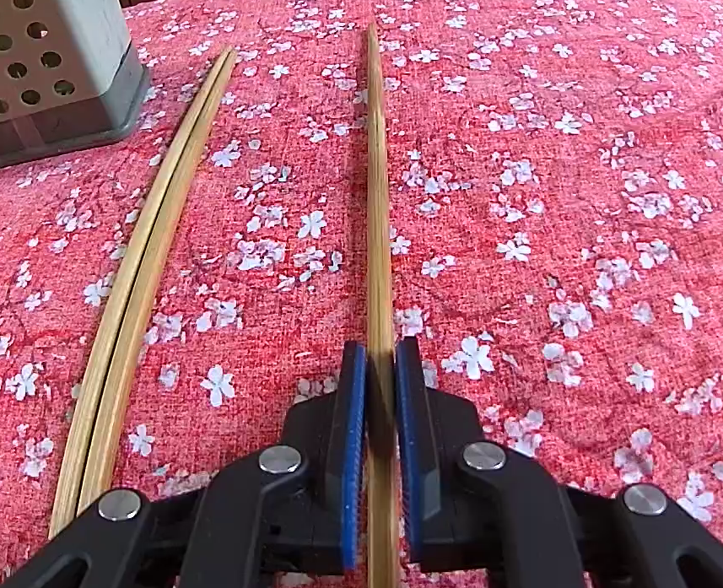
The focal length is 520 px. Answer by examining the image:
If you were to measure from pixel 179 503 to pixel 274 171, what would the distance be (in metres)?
0.13

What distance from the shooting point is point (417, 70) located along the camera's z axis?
8.21 inches

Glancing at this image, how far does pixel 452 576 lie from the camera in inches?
4.04

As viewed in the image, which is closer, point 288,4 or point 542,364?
point 542,364

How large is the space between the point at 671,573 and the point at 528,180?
0.14m

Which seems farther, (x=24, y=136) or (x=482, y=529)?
(x=24, y=136)

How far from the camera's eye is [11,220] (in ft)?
0.58

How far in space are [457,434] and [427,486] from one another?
1.6 centimetres

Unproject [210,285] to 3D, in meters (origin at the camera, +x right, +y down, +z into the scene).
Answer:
(-0.045, -0.002, 0.153)

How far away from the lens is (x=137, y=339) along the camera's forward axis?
0.460 ft

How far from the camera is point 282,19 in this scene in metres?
0.24

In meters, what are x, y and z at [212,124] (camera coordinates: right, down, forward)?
(-0.060, -0.066, 0.194)

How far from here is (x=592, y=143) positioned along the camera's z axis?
176 millimetres

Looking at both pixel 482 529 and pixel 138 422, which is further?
pixel 138 422

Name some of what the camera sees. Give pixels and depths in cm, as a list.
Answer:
- chopstick (379, 203): 16.1 cm

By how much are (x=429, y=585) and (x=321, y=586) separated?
0.94 inches

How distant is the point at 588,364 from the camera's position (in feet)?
0.42

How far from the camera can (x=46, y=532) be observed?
11.2 centimetres
